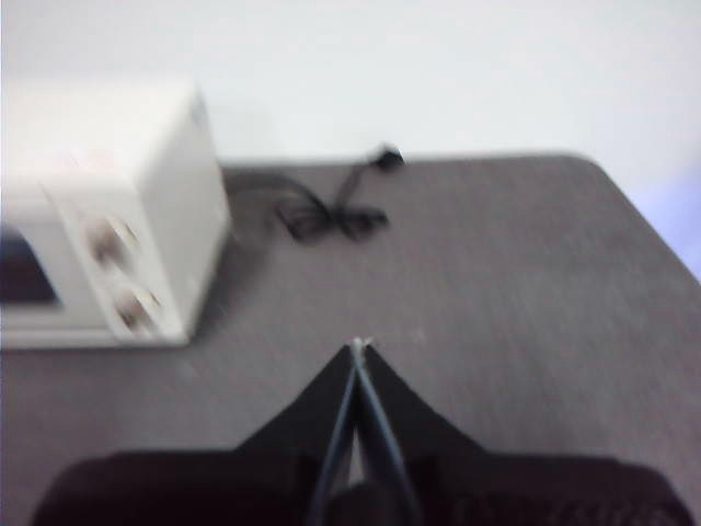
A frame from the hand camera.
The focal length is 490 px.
**Which has the larger depth value, the spot at <35, 448> or the spot at <362, 143>?**
the spot at <362, 143>

**What depth does the camera see the oven at <104, 214> at?**
approximately 35.9 cm

**From this vantage point, how far off is the spot at <69, 367>?**
approximately 46.5 cm

**How far is it from the oven at <104, 214> over to the spot at <35, 448>?**
approximately 20.6 cm

**Let me know the depth of the spot at <542, 228>.**
approximately 64.3 cm

**What's the distance from my viewpoint to the spot at <291, 413>?**
approximately 9.0 cm

**How much distance separates the camera from the spot at <581, 162>?**
approximately 78.1 cm

**The spot at <117, 168> — depth?**
approximately 35.2 cm

